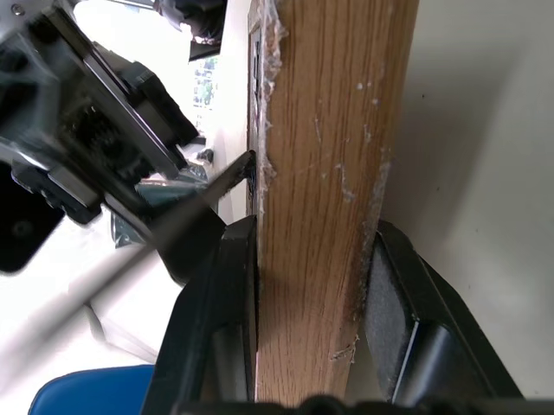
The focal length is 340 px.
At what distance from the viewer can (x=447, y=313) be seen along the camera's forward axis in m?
0.064

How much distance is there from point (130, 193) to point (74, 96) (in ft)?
0.125

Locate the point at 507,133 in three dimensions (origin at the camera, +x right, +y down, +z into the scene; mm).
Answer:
(51, -17, 75)

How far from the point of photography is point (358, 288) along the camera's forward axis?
0.273 feet

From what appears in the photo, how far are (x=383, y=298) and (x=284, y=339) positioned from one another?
0.102ft

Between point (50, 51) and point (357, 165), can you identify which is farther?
point (50, 51)

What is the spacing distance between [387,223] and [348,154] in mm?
26

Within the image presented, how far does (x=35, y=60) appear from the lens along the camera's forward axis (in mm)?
106

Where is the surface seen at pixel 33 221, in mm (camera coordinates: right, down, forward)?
(-110, 6, 151)

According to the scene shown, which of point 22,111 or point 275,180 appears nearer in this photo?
point 275,180

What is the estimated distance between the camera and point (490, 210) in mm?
76

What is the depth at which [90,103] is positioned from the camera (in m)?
0.121

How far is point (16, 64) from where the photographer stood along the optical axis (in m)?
0.106

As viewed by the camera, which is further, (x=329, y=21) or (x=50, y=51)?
(x=50, y=51)

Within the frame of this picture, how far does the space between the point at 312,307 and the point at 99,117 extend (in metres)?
0.104

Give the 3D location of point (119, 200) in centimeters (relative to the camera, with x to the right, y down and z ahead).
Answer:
(-5.2, -0.3, 11.3)

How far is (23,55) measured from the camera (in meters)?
0.106

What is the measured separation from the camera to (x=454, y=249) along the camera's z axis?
79 millimetres

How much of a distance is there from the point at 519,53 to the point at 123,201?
11.5 cm

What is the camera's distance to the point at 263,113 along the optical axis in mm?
68
